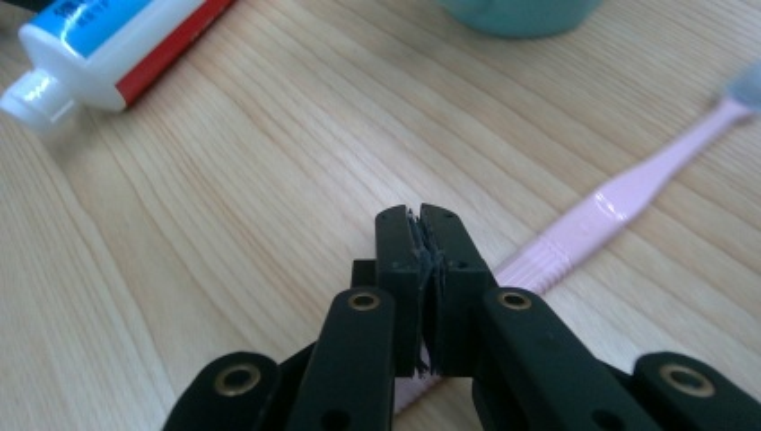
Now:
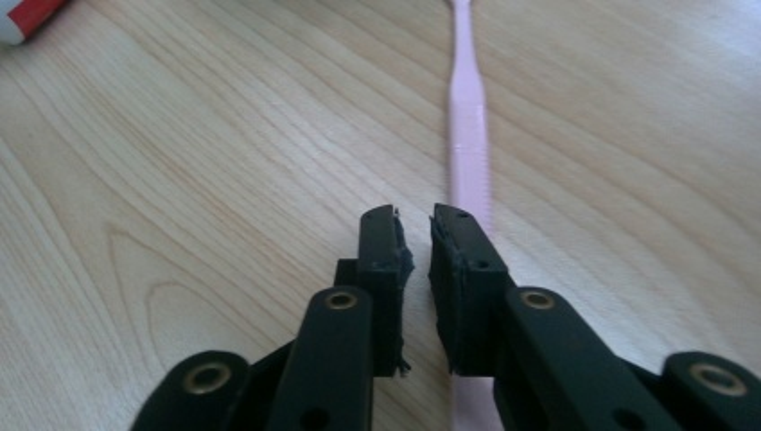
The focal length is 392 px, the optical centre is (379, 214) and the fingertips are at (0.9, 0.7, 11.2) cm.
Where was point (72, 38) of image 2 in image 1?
[175, 106]
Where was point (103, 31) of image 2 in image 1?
[208, 99]
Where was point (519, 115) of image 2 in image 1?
out of view
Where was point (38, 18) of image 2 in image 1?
[142, 84]
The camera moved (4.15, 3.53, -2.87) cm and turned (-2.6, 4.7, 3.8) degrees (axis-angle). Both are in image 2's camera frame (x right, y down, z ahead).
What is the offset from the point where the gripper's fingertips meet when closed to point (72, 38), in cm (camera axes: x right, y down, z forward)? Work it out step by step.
Same point in image 1: (175, 106)
Lens distortion: small
Corrected for the turn = (175, 106) rotated by (2.6, -4.7, -3.8) degrees = (121, 97)
Disparity in y = 97 − 38 = 59 px
Pixels from centre = 97 − 214 = -117 px
Depth = (focal length × move down − pixels from centre × move ahead) / disparity = (392 × 3.53 − (-117) × (-2.87)) / 59 = (1383.76 − 335.79) / 59 = 1047.97 / 59 = 17.8 cm
Right of the camera ≈ -14.2 cm
Down from the camera ≈ -8.1 cm
Offset = (right, down, depth) − fingertips = (-14.2, -8.1, 17.8) − (0.9, 0.7, 11.2) = (-15.1, -8.8, 6.6) cm
Between the fingers? no
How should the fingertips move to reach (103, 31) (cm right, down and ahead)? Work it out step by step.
Same point in image 1: (208, 99)
Lens distortion: small
Corrected for the turn = (208, 99) rotated by (2.6, -4.7, -3.8) degrees = (157, 88)
Disparity in y = 88 − 31 = 57 px
Pixels from centre = 88 − 214 = -126 px
Depth = (focal length × move down − pixels from centre × move ahead) / disparity = (392 × 3.53 − (-126) × (-2.87)) / 57 = (1383.76 − 361.62) / 57 = 1022.14 / 57 = 17.9 cm
Right of the camera ≈ -12.8 cm
Down from the camera ≈ -8.5 cm
Offset = (right, down, depth) − fingertips = (-12.8, -8.5, 17.9) − (0.9, 0.7, 11.2) = (-13.7, -9.2, 6.7) cm
Between the fingers? no
